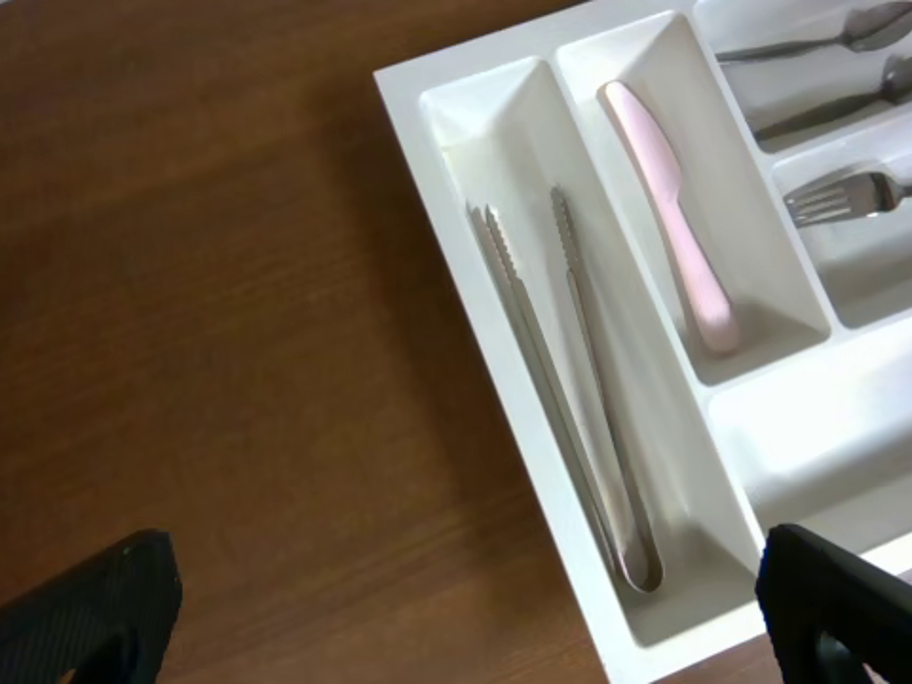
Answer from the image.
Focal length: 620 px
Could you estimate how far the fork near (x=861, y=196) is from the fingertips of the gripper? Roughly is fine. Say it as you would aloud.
Thirty-seven centimetres

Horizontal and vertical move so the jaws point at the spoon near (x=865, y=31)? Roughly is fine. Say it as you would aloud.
Right twenty-five centimetres; up eight centimetres

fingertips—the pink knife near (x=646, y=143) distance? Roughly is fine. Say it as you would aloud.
Thirty-three centimetres

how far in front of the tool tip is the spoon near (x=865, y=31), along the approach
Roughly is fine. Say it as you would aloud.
Thirty-six centimetres

